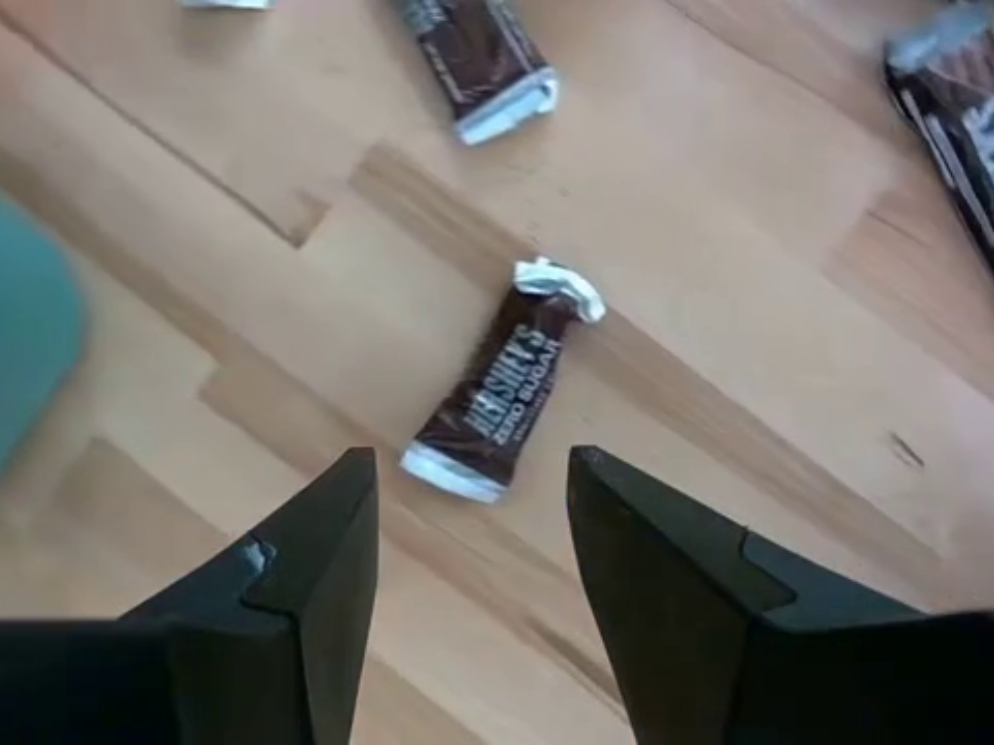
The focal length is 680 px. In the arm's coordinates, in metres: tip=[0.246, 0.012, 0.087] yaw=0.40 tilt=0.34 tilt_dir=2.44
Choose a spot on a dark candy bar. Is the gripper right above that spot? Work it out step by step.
Dark candy bar: at (464, 452)
Going straight down, the gripper lands at: (513, 414)
Offset right in the picture ≈ -0.015 m
Offset up in the picture ≈ -0.011 m
Picture right, in the arm's axes = (cos(yaw), sin(yaw)) = (cos(0.40), sin(0.40)) = (0.921, 0.389)
Picture up, in the arm's axes = (-sin(yaw), cos(yaw)) = (-0.389, 0.921)
Move = offset right * picture right + offset up * picture up = -0.015 * (0.921, 0.389) + (-0.011) * (-0.389, 0.921) = (-0.010, -0.016) m
New position = tip + move = (0.246, 0.012) + (-0.010, -0.016) = (0.236, -0.004) m
Distance to move = sqrt((-0.010)^2 + (-0.016)^2) = 0.019 m
Lined up (within 0.02 m)? 0.019 < 0.02, so yes
